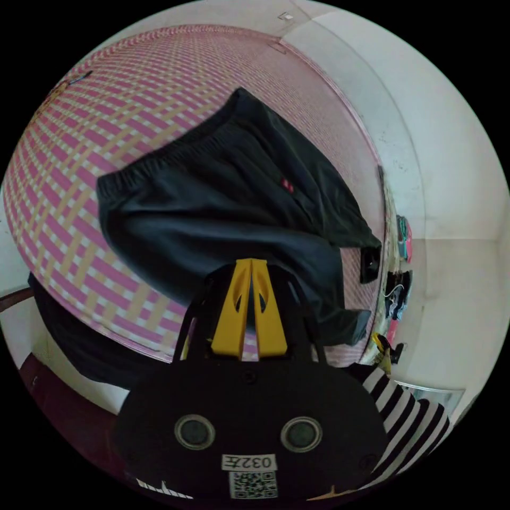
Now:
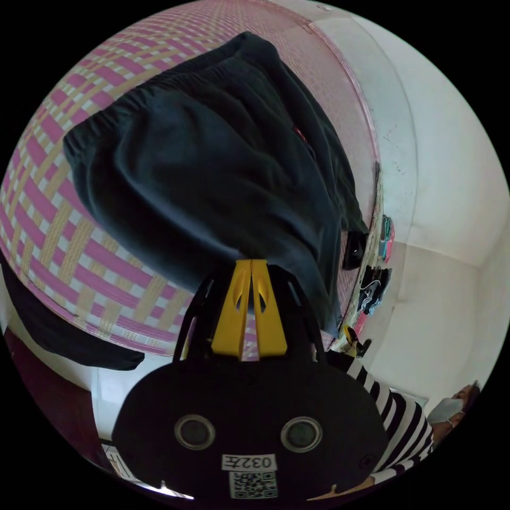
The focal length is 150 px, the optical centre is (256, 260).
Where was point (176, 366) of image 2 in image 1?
on the gripper
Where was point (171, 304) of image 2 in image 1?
hidden
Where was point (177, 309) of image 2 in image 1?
hidden
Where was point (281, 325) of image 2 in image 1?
on the gripper
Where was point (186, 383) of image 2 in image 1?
on the gripper
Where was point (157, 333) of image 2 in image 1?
hidden
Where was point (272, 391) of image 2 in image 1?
on the gripper
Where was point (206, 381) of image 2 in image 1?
on the gripper
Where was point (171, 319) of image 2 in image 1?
hidden
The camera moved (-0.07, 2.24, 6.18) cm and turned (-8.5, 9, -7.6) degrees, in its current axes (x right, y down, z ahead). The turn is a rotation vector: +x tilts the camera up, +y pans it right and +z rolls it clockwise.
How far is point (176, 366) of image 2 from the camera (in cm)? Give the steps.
Same point in image 1: it moves with the camera, so can't triangulate
Depth by eye ~ 4.6 cm
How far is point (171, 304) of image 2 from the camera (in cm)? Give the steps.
Same point in image 1: hidden, so can't triangulate
Depth by eye ~ 11.1 cm
